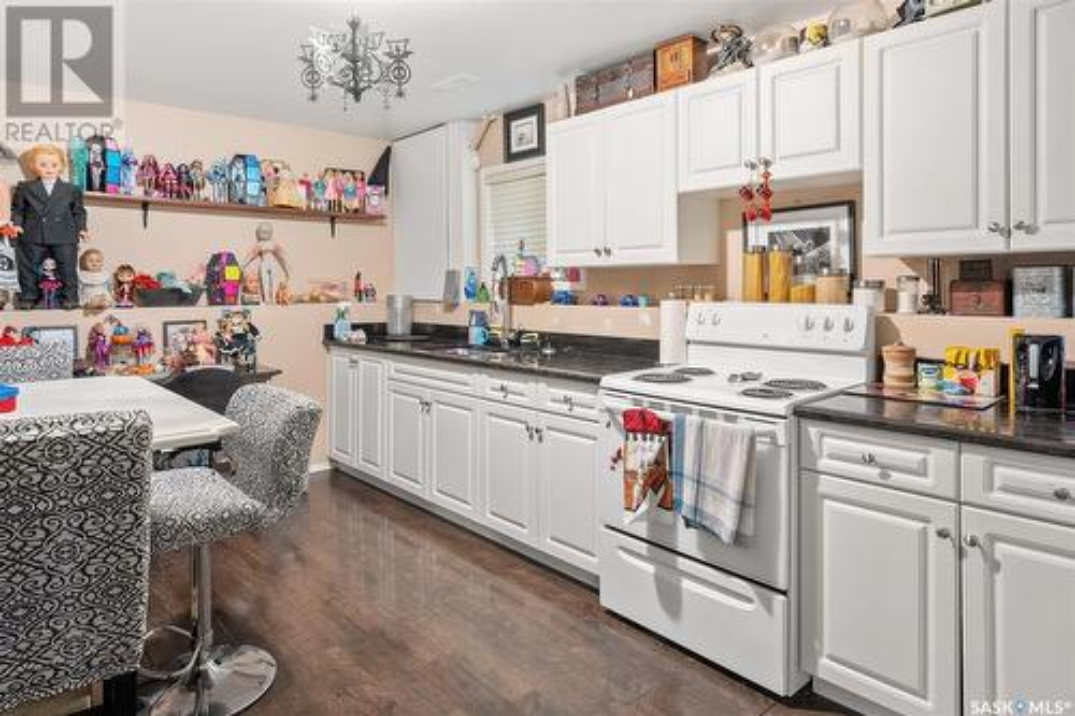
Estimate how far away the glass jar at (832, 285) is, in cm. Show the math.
Edge pixels: (815, 287), (850, 287)
True size ≈ 13.7 cm
Size in pixels = 850 − 815 = 35 px
Focal length ≈ 700 px
Depth = focal length × true size ÷ size in pixels = 700 × 13.7 ÷ 35 = 274.0 cm
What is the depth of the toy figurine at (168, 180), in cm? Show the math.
Edge pixels: (166, 162), (170, 199)
True size ≈ 22.5 cm
Size in pixels = √((170 − 166)² + (199 − 162)²) = 37 px
Depth = focal length × true size ÷ size in pixels = 700 × 22.5 ÷ 37 = 425.7 cm
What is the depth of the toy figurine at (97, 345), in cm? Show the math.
Edge pixels: (98, 322), (96, 373)
True size ≈ 28.9 cm
Size in pixels = √((98 − 96)² + (373 − 322)²) = 51 px
Depth = focal length × true size ÷ size in pixels = 700 × 28.9 ÷ 51 = 396.7 cm
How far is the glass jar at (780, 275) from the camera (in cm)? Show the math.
Edge pixels: (779, 248), (779, 302)
True size ≈ 21.8 cm
Size in pixels = 302 − 248 = 54 px
Depth = focal length × true size ÷ size in pixels = 700 × 21.8 ÷ 54 = 282.6 cm
